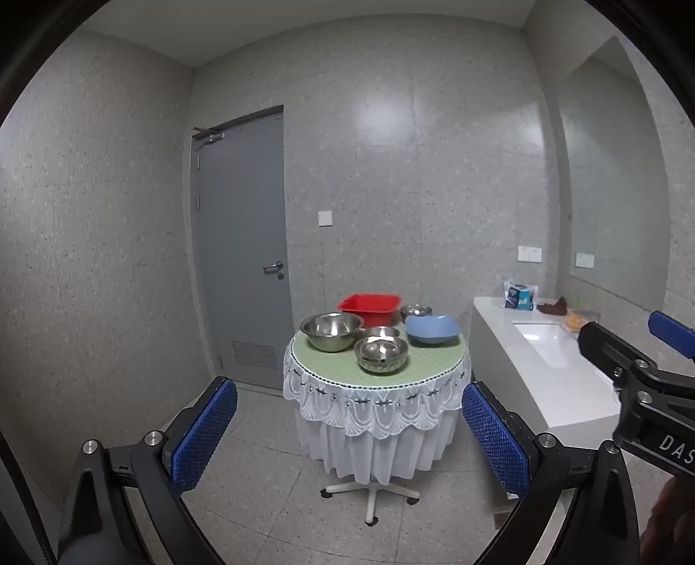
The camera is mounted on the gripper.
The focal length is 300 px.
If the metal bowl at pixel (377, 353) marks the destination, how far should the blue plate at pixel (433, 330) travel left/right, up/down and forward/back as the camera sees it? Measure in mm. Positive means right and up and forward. -178, -40, -146
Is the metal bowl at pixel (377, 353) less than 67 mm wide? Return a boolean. False
